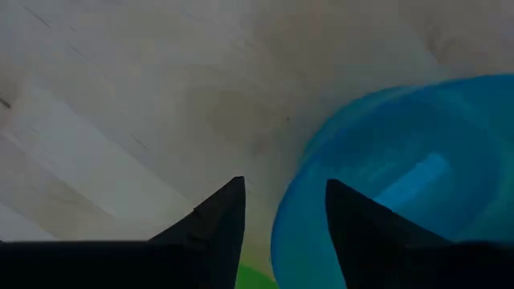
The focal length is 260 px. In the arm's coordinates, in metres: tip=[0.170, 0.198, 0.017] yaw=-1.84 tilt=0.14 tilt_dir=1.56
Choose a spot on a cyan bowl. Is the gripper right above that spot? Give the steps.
Cyan bowl: at (401, 177)
Going straight down, the gripper lands at: (286, 164)
Gap right in the image: about 0.056 m
Gap up in the image: about -0.003 m
Image right, in the arm's axes = (cos(yaw), sin(yaw)) = (cos(-1.84), sin(-1.84)) = (-0.266, -0.964)
Image up, in the arm's axes = (-sin(yaw), cos(yaw)) = (0.964, -0.266)
Move = gap right * image right + gap up * image up = 0.056 * (-0.266, -0.964) + (-0.003) * (0.964, -0.266) = (-0.018, -0.053) m
Goal = tip + move = (0.170, 0.198) + (-0.018, -0.053) = (0.152, 0.145) m
Distance to move = sqrt((-0.018)^2 + (-0.053)^2) = 0.056 m
Lined up (within 0.02 m)? 0.056 >= 0.02, so no
